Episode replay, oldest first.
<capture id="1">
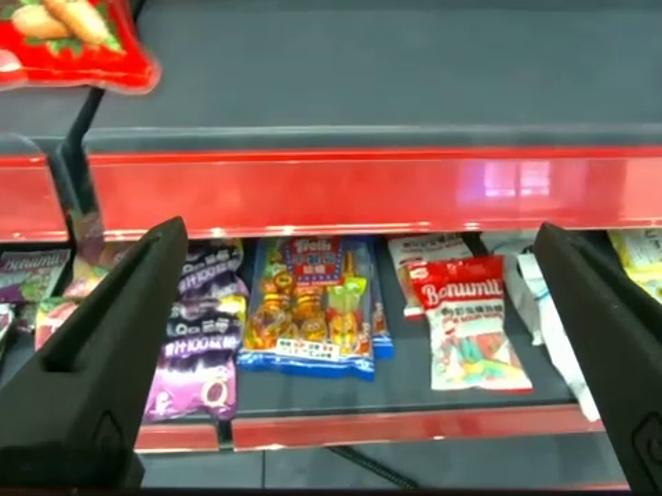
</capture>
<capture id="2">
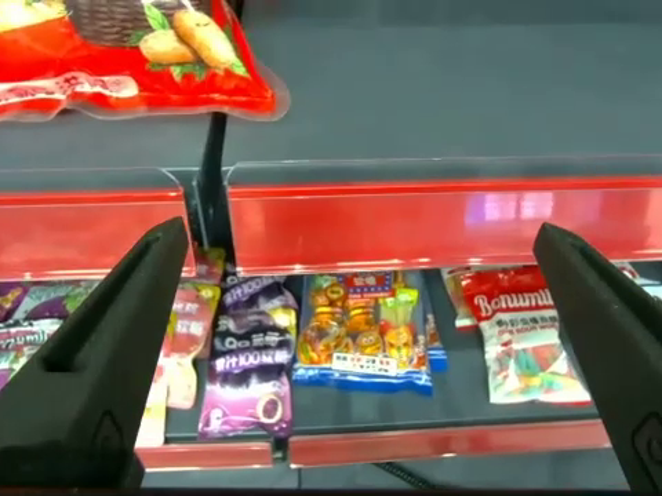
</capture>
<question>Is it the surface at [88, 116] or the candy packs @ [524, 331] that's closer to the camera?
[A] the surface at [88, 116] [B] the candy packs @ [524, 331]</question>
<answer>A</answer>
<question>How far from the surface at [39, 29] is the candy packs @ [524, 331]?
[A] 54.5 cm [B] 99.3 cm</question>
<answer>A</answer>
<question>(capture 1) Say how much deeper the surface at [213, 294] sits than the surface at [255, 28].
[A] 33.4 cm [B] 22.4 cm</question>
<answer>A</answer>
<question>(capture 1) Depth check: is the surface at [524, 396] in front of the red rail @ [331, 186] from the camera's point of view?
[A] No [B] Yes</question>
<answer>A</answer>
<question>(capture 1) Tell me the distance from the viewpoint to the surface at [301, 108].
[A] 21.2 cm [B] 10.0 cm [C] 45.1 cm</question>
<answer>A</answer>
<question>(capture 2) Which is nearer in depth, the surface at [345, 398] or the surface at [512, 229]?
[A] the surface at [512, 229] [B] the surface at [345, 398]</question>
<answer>A</answer>
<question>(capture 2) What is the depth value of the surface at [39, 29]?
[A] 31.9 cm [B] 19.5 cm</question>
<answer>B</answer>
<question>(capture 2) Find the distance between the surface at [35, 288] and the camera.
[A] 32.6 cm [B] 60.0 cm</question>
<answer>B</answer>
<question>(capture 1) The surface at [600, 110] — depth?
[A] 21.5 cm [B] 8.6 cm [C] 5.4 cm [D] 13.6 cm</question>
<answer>A</answer>
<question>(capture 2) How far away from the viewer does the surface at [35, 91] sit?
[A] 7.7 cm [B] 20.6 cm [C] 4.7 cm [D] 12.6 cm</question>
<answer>B</answer>
